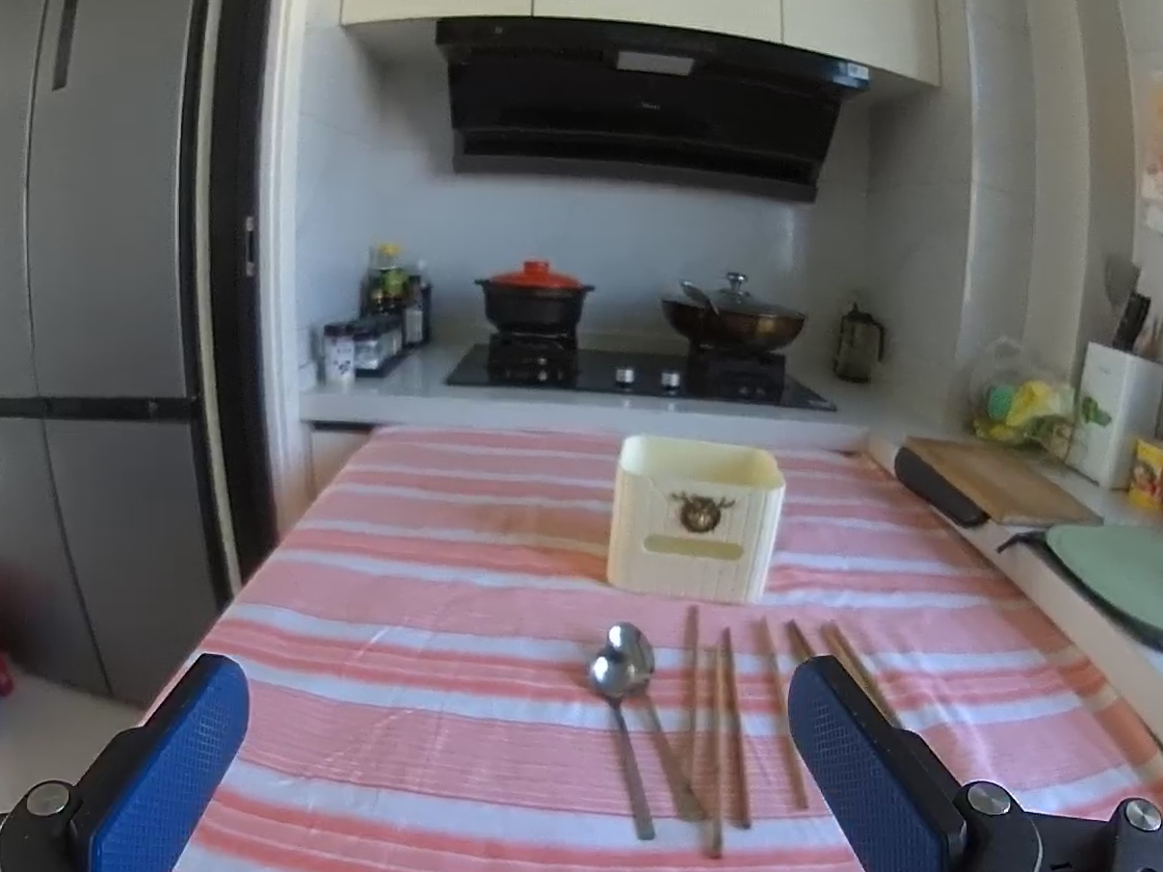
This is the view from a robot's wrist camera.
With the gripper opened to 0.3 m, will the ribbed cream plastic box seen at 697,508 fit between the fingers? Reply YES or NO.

YES

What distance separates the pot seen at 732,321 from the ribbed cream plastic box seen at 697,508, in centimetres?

In the real scene, the pot seen at 732,321 and the ribbed cream plastic box seen at 697,508 are separated by 71.9 cm, point to point.

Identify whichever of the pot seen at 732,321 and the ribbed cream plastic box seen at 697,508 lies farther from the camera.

Comparing how far the pot seen at 732,321 and the ribbed cream plastic box seen at 697,508 are from the camera, the farther is the pot.

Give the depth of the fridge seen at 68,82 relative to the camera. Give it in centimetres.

Relative to the camera, the fridge seen at 68,82 sits at a depth of 82.8 cm.

